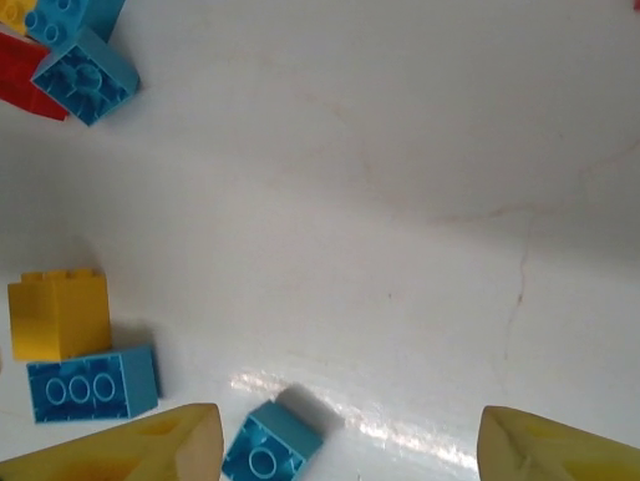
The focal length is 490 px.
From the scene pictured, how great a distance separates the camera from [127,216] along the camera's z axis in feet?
0.84

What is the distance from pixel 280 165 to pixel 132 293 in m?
0.10

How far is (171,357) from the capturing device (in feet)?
0.81

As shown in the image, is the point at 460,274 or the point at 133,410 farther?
the point at 133,410

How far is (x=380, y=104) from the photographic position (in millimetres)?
205

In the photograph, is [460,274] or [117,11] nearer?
[460,274]

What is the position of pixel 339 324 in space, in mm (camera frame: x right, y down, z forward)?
(9, 37, 212)

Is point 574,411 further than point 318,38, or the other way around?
point 318,38

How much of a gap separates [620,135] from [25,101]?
0.27m

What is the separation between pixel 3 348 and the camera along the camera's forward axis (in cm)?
29.4

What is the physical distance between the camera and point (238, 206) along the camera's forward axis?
9.11 inches

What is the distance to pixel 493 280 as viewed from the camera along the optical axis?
0.19 m

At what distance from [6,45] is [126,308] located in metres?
0.15

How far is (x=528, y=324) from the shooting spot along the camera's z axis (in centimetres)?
18.2

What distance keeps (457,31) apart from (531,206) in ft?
0.25

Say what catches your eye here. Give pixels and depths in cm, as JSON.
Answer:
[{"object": "small blue brick", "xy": [269, 455], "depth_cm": 20.9}]

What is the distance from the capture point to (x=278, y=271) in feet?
0.73

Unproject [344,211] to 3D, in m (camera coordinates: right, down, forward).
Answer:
(0.011, -0.012, 0.211)
